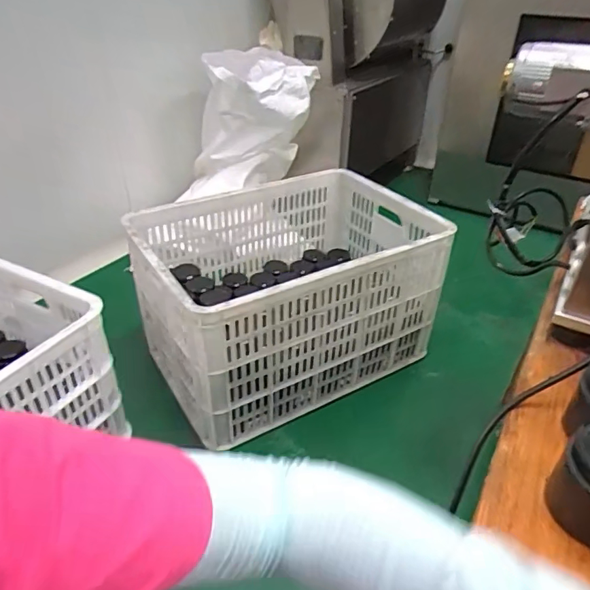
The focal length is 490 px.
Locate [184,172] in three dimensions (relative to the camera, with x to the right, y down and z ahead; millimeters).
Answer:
(-360, -397, 1587)

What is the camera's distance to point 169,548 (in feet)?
0.744

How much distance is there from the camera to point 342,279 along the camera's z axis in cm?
87.7

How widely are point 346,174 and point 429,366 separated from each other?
0.516 metres

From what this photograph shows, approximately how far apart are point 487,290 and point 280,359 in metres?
0.706

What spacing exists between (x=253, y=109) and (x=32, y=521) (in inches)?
46.86

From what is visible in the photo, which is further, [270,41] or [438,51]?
[438,51]

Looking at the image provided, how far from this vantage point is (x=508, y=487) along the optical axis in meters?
0.389

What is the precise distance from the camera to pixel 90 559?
20.4 centimetres

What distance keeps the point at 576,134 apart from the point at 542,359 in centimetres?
30.1

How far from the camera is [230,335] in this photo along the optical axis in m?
0.798

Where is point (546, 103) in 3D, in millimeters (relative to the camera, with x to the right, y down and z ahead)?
(307, -234, 596)

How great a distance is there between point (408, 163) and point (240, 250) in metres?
1.131

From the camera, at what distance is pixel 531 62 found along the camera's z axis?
591 mm

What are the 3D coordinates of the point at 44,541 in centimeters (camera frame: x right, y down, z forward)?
(-9.9, 9.7, 19.2)

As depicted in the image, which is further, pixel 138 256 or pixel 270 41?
pixel 270 41

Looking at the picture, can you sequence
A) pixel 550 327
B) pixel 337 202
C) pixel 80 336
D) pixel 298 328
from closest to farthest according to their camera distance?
1. pixel 550 327
2. pixel 80 336
3. pixel 298 328
4. pixel 337 202

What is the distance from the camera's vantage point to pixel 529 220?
70.5 cm

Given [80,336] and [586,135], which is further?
[80,336]

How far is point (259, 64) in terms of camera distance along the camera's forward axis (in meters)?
1.384

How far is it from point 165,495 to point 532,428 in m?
0.330

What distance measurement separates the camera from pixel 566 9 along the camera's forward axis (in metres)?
1.535

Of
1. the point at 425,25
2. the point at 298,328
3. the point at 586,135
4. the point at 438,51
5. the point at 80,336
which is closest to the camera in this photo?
the point at 586,135
